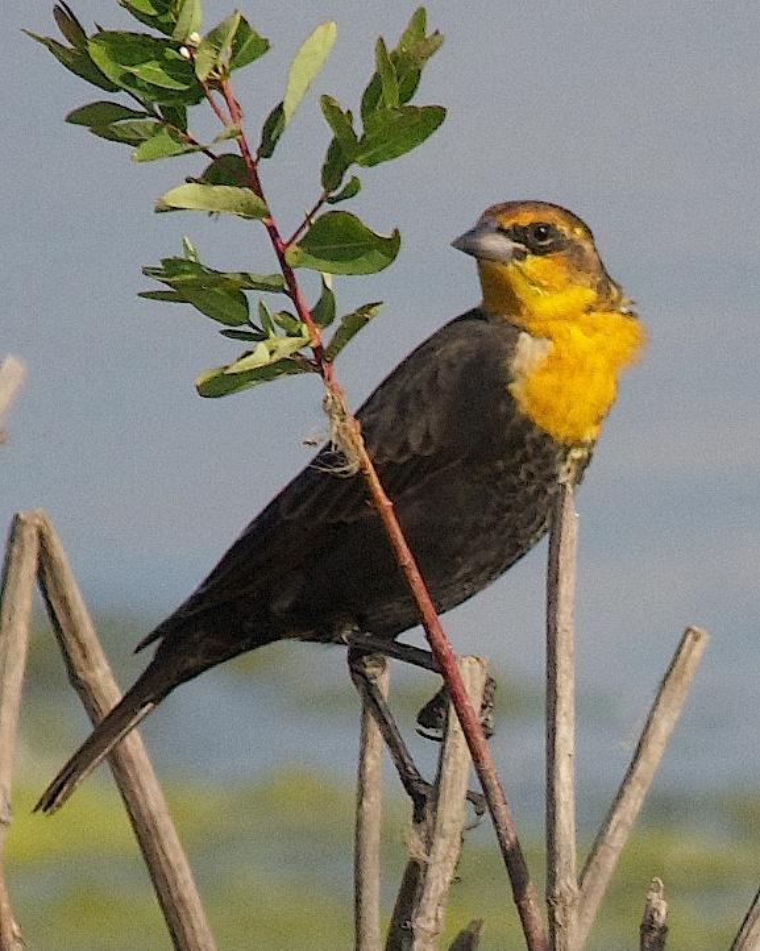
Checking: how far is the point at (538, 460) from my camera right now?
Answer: 108.8 centimeters
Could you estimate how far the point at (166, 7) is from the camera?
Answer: 73.1 centimeters
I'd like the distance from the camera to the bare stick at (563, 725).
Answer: 83.5 centimeters
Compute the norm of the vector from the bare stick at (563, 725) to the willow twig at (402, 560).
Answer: 10.3 centimeters
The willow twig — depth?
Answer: 75.7 centimeters
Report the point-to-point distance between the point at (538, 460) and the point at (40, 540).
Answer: 25.3 centimeters
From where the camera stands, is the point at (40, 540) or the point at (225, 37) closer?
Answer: the point at (225, 37)
